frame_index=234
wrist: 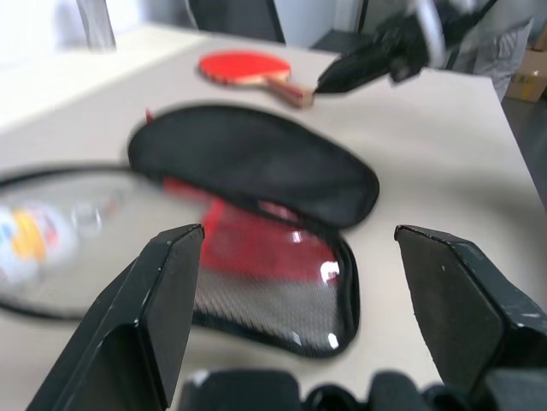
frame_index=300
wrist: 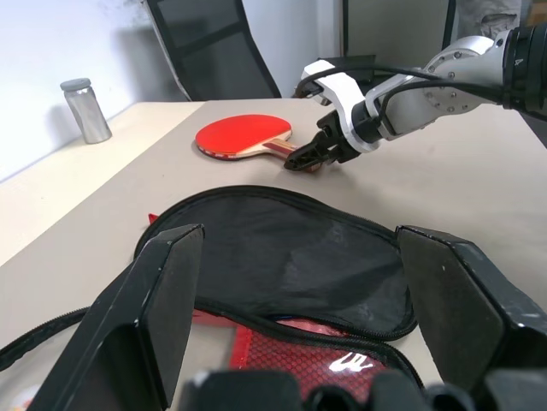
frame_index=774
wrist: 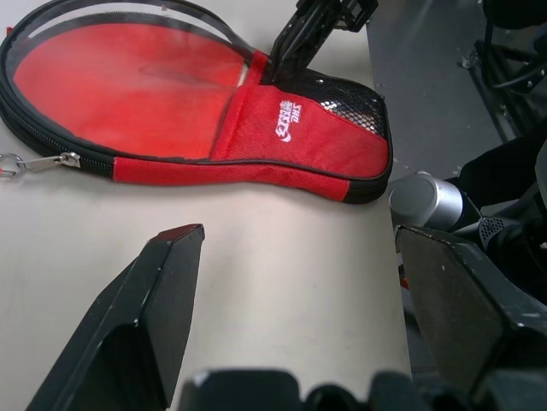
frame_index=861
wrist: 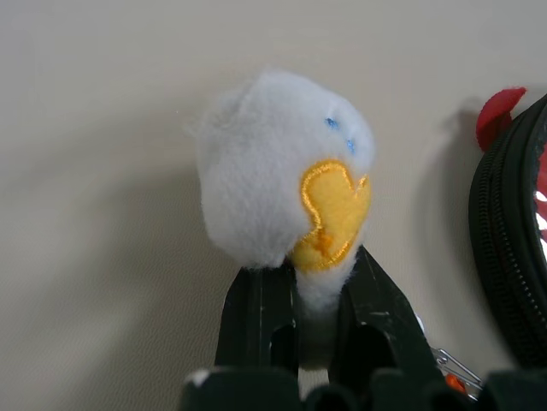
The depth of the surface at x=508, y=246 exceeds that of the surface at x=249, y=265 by 4 centimetres.
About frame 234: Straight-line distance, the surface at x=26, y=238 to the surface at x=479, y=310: 25 centimetres.
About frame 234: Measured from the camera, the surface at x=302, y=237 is 27 centimetres away.
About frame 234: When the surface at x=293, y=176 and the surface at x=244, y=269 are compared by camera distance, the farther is the surface at x=293, y=176.
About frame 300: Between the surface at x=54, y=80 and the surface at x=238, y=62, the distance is 47 centimetres.
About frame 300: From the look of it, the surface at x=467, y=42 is 27 centimetres from the camera.
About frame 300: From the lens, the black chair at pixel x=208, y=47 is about 87 centimetres away.
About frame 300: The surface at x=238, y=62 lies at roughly 94 centimetres from the camera.
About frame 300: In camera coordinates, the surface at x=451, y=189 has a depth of 38 centimetres.
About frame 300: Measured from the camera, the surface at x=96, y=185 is 50 centimetres away.
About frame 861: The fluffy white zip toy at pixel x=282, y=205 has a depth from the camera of 6 centimetres.
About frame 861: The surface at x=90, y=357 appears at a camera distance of 9 centimetres.
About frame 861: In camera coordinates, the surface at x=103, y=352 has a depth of 10 centimetres.
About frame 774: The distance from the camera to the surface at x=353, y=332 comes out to 17 centimetres.
